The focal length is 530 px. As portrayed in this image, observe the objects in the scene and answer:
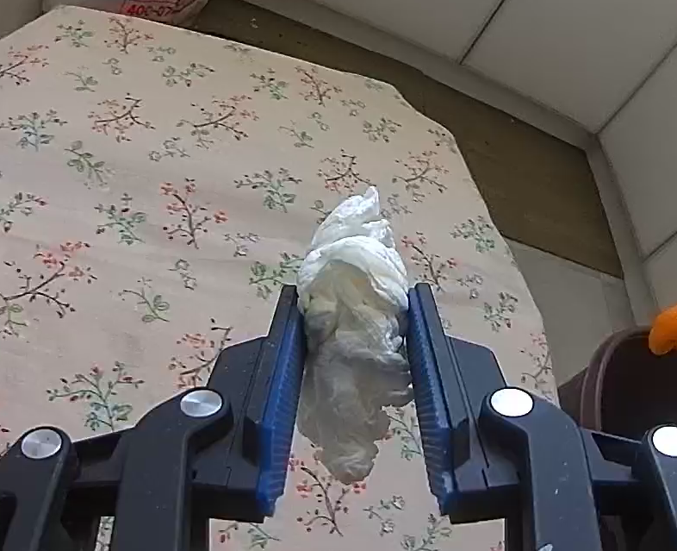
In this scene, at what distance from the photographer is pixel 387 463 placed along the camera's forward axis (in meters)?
0.343

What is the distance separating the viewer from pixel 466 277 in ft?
1.513

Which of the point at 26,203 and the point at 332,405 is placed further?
the point at 26,203

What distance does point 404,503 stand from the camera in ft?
1.088

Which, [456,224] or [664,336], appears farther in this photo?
[456,224]

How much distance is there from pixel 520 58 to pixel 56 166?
96.7 centimetres

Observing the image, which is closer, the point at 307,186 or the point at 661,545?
the point at 661,545

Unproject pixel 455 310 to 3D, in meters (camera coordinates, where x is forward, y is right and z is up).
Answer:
(0.438, 0.097, -0.031)

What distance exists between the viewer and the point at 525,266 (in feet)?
2.994

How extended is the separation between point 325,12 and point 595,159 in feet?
2.446

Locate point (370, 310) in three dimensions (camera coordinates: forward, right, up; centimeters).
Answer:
(11.2, 0.7, -0.8)

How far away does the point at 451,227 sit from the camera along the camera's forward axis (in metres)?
0.487

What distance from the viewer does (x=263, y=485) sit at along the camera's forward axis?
0.233 feet

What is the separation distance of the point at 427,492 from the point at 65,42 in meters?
0.484

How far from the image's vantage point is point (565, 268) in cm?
95.7

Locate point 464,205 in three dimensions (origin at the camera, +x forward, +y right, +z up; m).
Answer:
(0.513, 0.125, 0.067)

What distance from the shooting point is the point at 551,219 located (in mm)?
1021

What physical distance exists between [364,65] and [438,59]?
164mm

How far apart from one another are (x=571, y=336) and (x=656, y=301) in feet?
0.647

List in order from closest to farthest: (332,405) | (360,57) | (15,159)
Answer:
(332,405)
(15,159)
(360,57)

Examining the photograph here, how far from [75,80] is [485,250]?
1.328 feet

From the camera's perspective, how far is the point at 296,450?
324mm

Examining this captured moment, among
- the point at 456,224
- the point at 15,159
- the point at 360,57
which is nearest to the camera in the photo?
the point at 15,159
